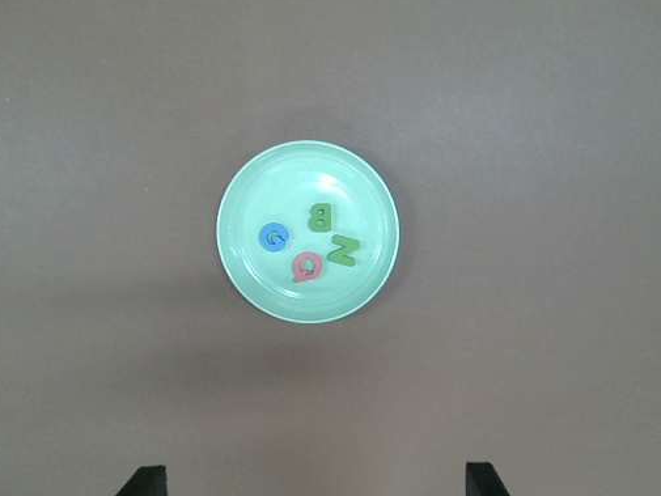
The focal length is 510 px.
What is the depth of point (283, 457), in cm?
62.6
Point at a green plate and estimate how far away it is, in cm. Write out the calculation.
Location: (308, 224)
Endpoints: (308, 140), (308, 322)
Span in pixels = 322 - 140 = 182 px
True span ≈ 19.9 cm
Depth = focal length × true span / span in pixels = 510 × 19.9 / 182 = 55.8 cm
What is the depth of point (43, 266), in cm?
59.0
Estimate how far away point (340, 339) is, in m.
0.597
